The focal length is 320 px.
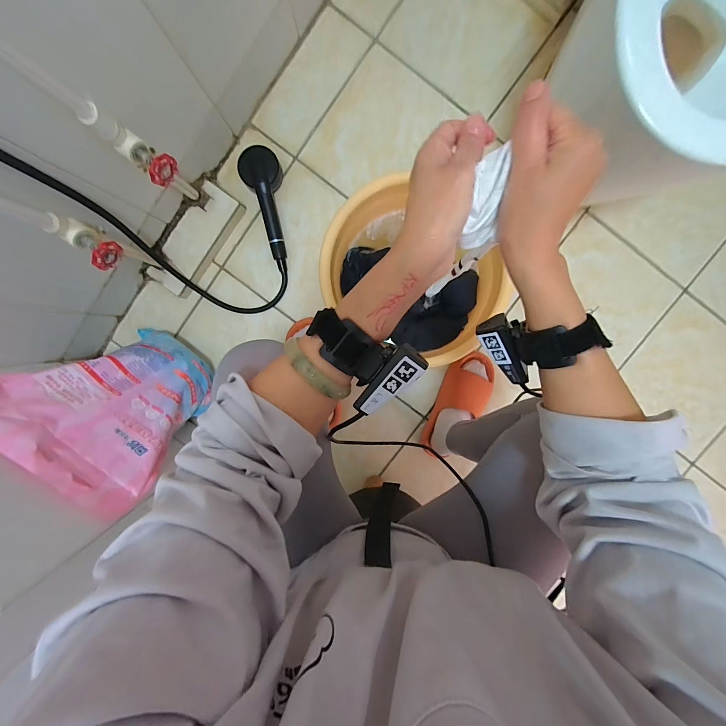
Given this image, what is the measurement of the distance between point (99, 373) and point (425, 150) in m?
0.630

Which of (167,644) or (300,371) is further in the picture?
(300,371)

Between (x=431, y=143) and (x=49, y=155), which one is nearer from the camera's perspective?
(x=431, y=143)

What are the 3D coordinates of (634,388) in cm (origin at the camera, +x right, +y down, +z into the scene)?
(66.8, 6.3, 79.7)

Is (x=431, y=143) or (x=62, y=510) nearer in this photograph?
(x=431, y=143)

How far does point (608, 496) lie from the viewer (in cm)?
25.7

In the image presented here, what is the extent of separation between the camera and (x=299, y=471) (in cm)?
28.3

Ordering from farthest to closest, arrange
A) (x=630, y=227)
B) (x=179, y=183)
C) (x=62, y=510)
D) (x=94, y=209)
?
(x=630, y=227), (x=179, y=183), (x=94, y=209), (x=62, y=510)

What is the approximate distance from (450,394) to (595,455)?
1.652 feet

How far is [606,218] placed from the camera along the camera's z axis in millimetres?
767

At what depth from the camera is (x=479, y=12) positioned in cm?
73.4

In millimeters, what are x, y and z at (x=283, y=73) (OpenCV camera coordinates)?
(-177, -645, 724)

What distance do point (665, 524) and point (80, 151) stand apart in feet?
2.708

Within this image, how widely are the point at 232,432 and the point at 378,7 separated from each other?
99.9 centimetres

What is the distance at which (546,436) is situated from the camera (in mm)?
308

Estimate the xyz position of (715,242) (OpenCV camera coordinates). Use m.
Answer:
(0.860, -0.294, 0.791)

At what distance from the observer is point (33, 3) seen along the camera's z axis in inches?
13.62

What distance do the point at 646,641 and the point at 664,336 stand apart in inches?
33.72

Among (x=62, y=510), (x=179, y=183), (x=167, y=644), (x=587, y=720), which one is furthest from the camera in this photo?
(x=179, y=183)

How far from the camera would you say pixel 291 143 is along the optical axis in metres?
0.744

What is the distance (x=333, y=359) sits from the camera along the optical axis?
0.825 feet

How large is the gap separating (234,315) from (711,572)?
2.723 ft

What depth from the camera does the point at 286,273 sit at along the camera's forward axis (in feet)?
2.524
